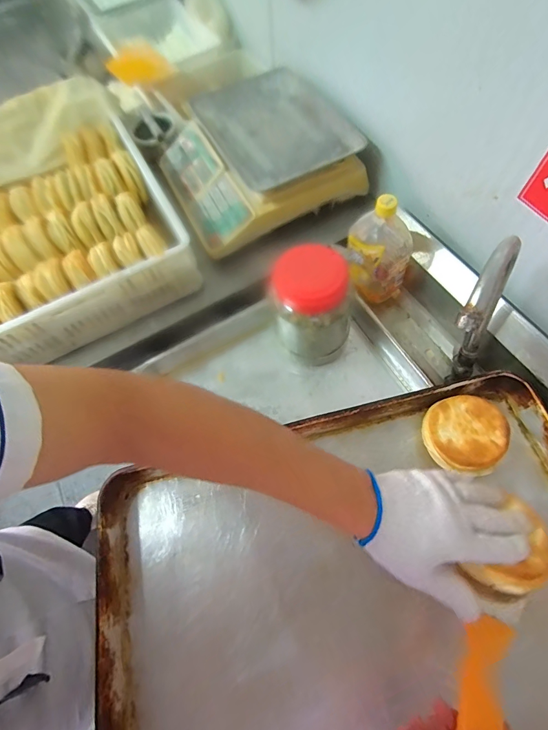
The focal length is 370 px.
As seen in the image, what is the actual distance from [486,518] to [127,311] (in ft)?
2.07

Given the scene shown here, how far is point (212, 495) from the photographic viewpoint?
530 mm

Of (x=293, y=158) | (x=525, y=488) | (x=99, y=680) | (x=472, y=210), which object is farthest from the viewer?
(x=293, y=158)

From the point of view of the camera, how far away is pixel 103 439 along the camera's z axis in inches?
11.59

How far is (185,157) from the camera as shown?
0.82 metres

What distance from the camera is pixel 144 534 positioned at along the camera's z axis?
52.5 centimetres

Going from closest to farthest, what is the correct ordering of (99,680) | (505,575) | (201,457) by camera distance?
(201,457)
(505,575)
(99,680)

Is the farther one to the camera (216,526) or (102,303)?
(102,303)

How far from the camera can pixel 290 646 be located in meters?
0.46

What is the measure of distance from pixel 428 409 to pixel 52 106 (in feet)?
3.79

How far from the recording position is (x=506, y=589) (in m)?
0.38

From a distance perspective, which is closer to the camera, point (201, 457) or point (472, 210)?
point (201, 457)

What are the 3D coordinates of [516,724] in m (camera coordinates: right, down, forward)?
(0.261, 0.386, 0.412)

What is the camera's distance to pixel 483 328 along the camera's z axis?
0.53 meters

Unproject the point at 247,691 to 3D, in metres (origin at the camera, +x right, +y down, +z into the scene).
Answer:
(-0.030, 0.373, 0.445)

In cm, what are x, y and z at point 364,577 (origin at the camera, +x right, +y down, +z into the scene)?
(11.4, 26.6, 47.6)

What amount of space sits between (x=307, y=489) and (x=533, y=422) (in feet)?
1.23

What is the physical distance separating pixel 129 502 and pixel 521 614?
1.716 feet

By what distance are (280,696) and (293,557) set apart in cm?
13.7

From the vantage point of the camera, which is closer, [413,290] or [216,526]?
[216,526]

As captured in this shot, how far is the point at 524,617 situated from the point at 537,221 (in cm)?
50.6

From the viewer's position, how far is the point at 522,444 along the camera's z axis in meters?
0.53

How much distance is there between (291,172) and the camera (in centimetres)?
69.2
